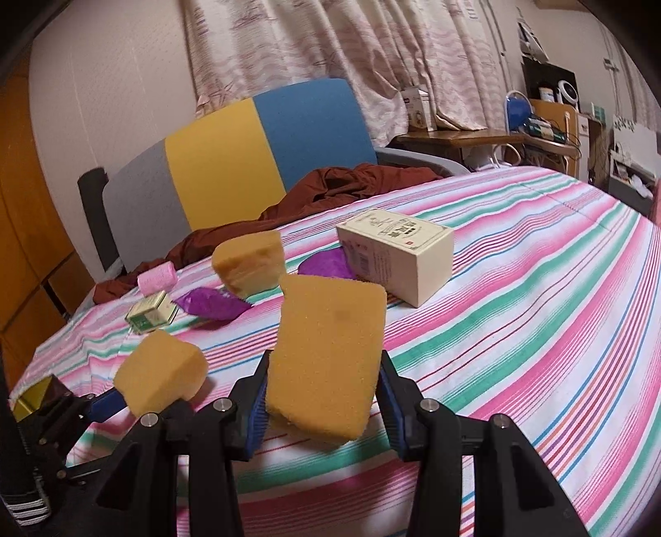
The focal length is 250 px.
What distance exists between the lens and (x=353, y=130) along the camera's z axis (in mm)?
830

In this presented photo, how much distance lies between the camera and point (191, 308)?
0.220 meters

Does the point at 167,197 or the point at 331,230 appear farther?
the point at 167,197

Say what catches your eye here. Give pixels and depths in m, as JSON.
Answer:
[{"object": "cream carton", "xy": [397, 256], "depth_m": 0.184}]

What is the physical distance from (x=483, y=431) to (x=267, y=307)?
0.214 meters

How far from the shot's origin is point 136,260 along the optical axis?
33.10 inches

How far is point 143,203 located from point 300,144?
652mm

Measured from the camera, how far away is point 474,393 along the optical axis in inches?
4.79

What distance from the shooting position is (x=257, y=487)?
0.349ft

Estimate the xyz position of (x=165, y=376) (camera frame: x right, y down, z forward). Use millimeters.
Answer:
(-99, 54, 129)

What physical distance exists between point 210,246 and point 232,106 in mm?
705

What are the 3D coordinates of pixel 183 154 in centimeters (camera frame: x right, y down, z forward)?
(-52.3, -50.0, 74.3)

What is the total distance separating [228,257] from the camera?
0.233 m

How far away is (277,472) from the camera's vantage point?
0.113 m

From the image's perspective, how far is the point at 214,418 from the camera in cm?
6.7

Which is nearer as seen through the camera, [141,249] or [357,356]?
[357,356]

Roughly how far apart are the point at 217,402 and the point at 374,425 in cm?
9.1

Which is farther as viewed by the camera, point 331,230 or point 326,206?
point 326,206
